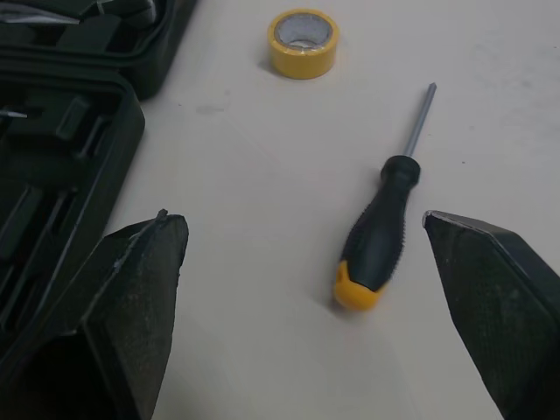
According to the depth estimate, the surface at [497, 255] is 66 millimeters from the camera.
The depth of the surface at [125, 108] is 187 millimeters.
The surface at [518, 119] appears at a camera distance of 220 millimeters.
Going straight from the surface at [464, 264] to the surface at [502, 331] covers 17 millimeters.
